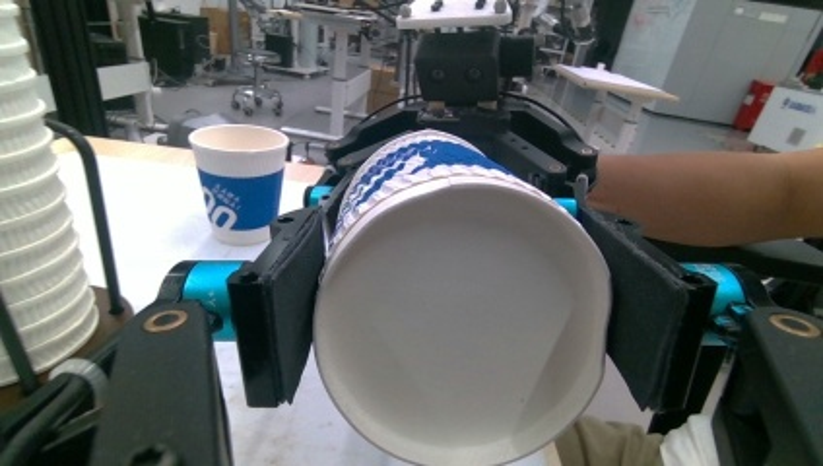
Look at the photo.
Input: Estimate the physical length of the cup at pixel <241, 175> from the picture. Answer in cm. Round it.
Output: 11
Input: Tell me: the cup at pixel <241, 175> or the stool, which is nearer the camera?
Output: cup
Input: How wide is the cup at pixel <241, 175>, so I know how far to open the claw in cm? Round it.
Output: 6
